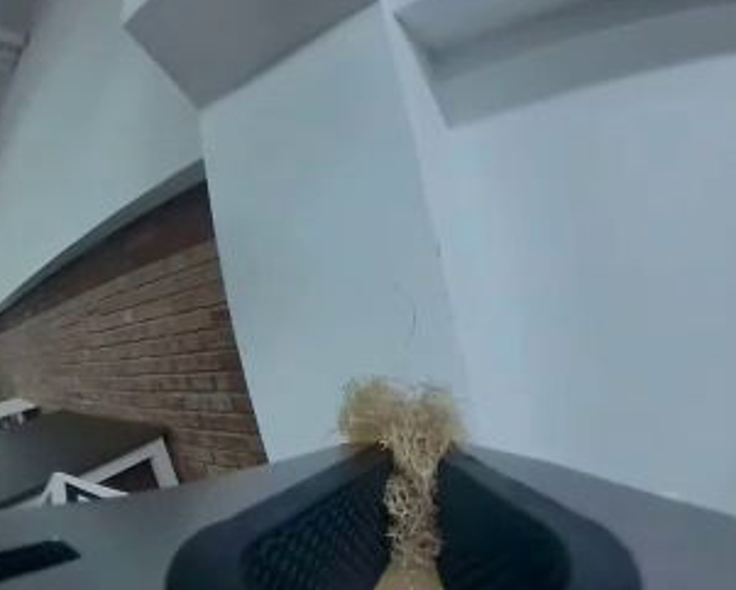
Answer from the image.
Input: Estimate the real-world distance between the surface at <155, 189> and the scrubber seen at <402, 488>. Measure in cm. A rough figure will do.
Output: 91 centimetres
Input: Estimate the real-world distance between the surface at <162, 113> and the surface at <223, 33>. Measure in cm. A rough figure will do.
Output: 35 centimetres
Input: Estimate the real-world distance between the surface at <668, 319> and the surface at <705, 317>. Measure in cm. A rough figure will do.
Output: 6 centimetres
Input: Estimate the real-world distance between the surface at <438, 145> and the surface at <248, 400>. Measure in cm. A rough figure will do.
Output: 77 centimetres
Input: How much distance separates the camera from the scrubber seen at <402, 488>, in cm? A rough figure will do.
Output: 10 centimetres
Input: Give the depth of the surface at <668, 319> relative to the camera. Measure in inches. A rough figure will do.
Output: 18 inches
